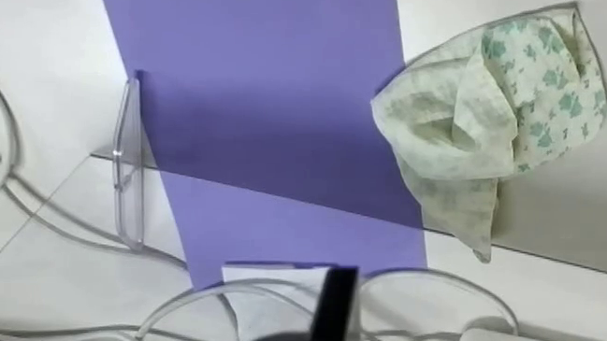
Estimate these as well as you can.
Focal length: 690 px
In three-dimensional space, how far apart are the sheet @ x=266, y=57 and the cloth @ x=495, y=114? Report lengths in metres. Reply in plain English. 0.216 metres or so.
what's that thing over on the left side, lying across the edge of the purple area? it's a long, narrow, clear plastic-looking object with an open middle.
Is the cloth @ x=495, y=114 more remote from the camera than pixel x=227, y=134? Answer yes or no. No.
From the camera, how far is pixel x=332, y=81? Report lengths in metres. Reply in plain English. Looks like 0.648 metres.
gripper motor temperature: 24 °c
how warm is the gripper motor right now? 24 °c
I'd like the distance from the camera to the sheet @ x=266, y=57. Report lengths in metres. Reply in plain English. I'd say 0.651 metres.
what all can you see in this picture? there's a purple sheet, a crumpled floral cloth, a clear narrow object, some pale cables and a blurry dark thing at the bottom, all on a whitish surface.
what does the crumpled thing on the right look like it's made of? thin fabric
